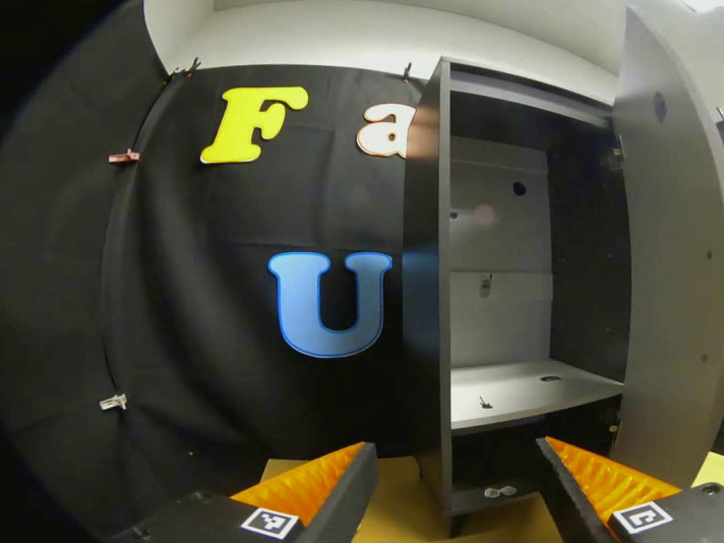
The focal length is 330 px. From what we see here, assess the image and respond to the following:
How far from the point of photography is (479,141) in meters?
0.727

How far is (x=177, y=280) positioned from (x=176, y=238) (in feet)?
0.416

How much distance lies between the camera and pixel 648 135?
34.9 centimetres

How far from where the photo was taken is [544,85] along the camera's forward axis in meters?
0.438

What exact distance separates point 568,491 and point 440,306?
0.332 m

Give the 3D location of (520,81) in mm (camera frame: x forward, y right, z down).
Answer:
(442, 250, -398)

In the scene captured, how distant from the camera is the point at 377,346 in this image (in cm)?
85.3

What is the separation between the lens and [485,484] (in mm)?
457

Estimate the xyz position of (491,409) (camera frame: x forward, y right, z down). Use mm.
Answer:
(419, 185, 237)

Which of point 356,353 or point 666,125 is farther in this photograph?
point 356,353

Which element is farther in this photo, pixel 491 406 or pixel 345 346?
pixel 345 346

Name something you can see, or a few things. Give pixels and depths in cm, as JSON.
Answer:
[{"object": "dark cabinet", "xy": [431, 328], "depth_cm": 43.6}]

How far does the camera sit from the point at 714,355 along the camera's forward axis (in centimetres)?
22.7

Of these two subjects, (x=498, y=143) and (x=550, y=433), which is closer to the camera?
(x=550, y=433)

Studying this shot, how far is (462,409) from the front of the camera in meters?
0.436

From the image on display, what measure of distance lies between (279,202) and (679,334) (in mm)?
941

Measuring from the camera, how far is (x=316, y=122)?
0.904 metres

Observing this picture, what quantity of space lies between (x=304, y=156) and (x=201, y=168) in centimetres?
31.2
